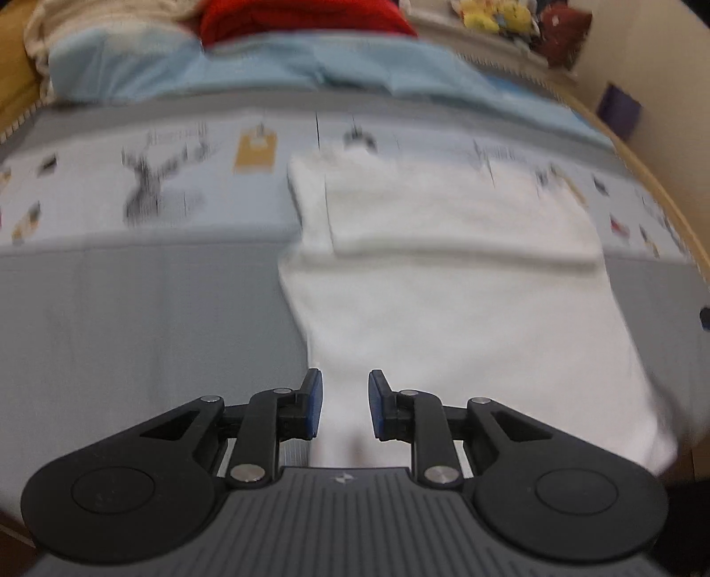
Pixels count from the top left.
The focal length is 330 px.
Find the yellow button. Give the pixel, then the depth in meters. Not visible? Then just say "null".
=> null
Camera-to-light blue cover seen at (310, 71) range, in meters? Not visible? Then just say "null".
=> 0.616 metres
